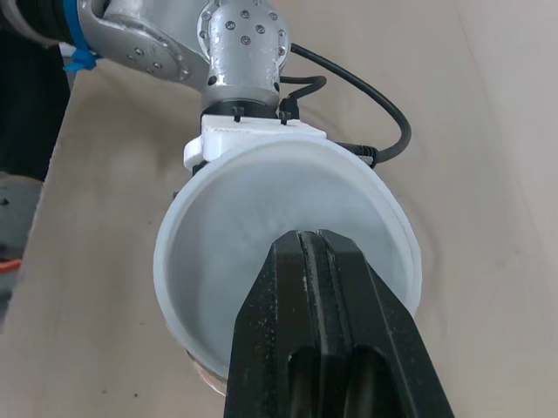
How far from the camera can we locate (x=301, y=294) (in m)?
0.064

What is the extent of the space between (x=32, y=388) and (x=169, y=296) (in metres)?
0.179

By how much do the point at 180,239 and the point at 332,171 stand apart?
47 mm

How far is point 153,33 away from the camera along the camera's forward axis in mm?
189

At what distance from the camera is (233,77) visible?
0.589 ft

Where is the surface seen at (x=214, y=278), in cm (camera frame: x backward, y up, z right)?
(-9.5, -1.9, -1.8)

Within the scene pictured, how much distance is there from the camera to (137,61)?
207 millimetres

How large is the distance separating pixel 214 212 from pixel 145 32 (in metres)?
0.149

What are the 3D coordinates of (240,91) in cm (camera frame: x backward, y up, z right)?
(-17.9, 6.3, -2.0)

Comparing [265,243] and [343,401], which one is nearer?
[343,401]

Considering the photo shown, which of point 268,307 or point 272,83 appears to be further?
point 272,83

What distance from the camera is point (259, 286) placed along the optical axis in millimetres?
69

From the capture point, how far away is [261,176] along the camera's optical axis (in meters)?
0.097

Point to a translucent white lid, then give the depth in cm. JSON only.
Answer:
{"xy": [261, 227], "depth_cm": 10.0}

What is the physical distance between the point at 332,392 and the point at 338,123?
249 mm

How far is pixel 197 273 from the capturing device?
92 millimetres

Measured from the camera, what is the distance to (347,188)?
99 millimetres

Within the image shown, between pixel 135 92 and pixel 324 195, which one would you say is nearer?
pixel 324 195
